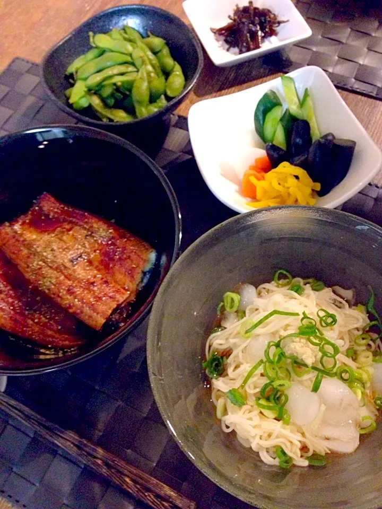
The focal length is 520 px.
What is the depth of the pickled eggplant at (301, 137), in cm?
41.2
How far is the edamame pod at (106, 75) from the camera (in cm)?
43.6
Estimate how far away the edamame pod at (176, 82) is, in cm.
43.9
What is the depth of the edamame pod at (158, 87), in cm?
43.3
